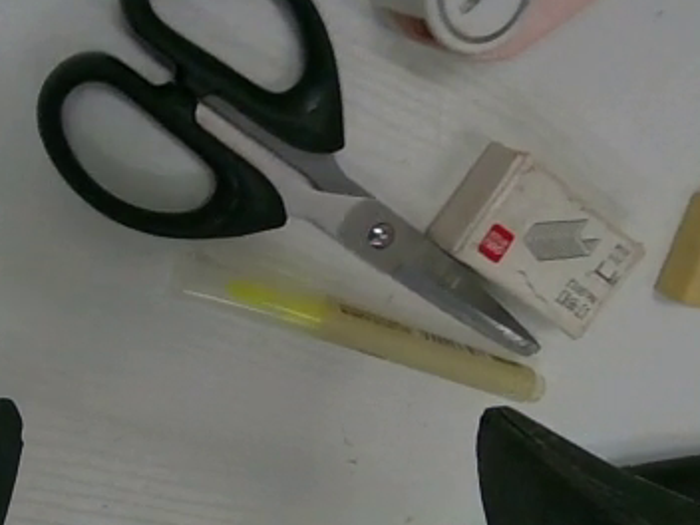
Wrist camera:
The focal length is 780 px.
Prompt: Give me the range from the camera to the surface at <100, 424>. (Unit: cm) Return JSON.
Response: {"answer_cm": 19.5}

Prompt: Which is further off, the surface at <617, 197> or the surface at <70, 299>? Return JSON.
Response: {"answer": "surface at <617, 197>"}

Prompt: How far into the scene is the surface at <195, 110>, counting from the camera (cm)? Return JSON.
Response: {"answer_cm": 16.8}

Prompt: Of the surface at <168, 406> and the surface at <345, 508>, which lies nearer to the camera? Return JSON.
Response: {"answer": "surface at <168, 406>"}

